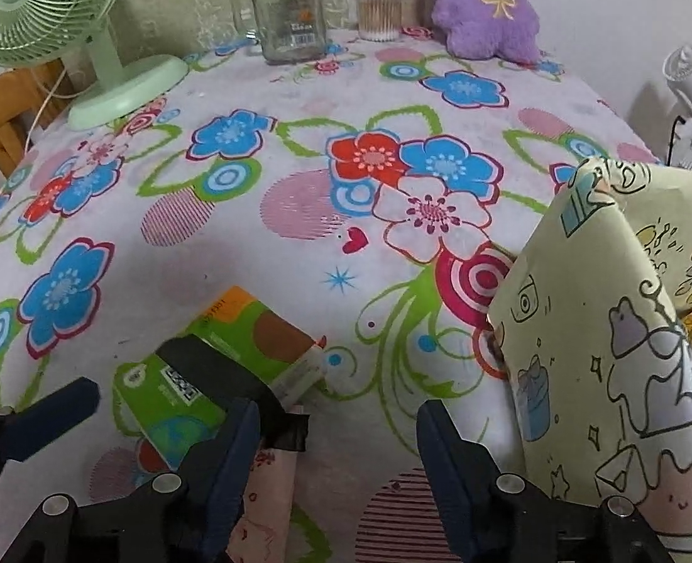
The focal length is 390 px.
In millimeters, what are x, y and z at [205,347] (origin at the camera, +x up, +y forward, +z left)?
(-25, 143, 55)

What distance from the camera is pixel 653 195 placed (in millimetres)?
91

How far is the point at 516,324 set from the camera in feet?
0.44

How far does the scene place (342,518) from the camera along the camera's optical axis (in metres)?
0.13

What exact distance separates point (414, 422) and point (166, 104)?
39.6 centimetres

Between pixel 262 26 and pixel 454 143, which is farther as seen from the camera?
pixel 262 26

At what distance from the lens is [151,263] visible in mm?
212

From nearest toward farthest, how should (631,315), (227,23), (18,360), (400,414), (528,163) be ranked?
(631,315)
(400,414)
(18,360)
(528,163)
(227,23)

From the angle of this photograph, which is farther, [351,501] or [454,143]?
[454,143]

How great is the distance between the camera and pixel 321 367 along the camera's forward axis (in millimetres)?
166

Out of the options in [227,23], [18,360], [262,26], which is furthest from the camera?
[227,23]

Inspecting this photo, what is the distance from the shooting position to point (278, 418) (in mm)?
135

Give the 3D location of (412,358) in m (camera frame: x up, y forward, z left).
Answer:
(-0.033, 0.165, -0.029)

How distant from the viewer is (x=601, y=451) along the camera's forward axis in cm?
7.4

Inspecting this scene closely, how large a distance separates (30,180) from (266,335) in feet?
1.25

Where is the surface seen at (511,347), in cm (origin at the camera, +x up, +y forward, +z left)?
(-2.5, 14.1, -6.5)

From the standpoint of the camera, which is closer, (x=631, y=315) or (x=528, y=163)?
(x=631, y=315)

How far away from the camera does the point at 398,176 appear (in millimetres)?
241

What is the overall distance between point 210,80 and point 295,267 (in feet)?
1.04

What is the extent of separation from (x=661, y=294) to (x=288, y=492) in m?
0.13

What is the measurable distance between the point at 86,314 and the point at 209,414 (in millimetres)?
130

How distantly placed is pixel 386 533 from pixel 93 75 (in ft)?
2.24

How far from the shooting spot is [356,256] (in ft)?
0.67
